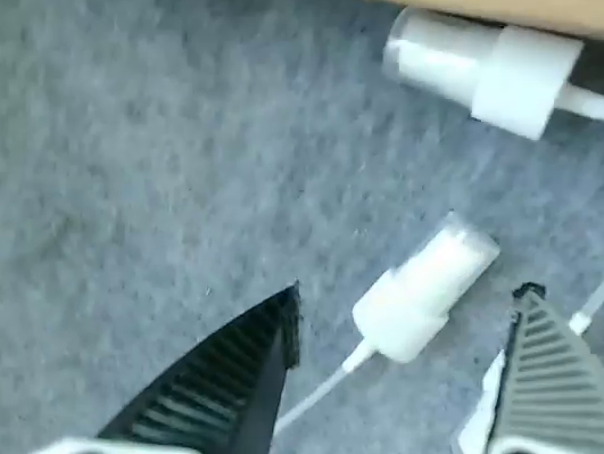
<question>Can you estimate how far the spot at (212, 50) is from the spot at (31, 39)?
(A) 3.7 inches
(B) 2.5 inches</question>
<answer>B</answer>
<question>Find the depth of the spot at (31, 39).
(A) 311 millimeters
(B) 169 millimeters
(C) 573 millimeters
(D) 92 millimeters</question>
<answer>B</answer>
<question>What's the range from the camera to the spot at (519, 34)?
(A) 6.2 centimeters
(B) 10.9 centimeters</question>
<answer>B</answer>
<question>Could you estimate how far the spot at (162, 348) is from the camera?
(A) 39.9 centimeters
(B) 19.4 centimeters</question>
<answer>B</answer>
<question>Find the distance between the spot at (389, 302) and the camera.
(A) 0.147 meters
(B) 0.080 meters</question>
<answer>A</answer>
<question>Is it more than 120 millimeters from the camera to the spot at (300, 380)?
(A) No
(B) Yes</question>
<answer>B</answer>
